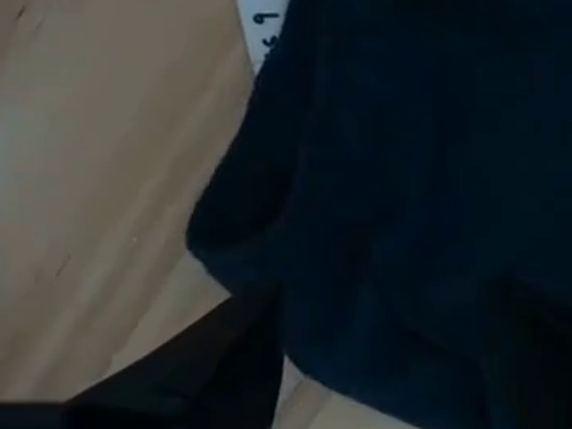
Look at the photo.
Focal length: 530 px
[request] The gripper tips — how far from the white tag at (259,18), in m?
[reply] 0.120 m
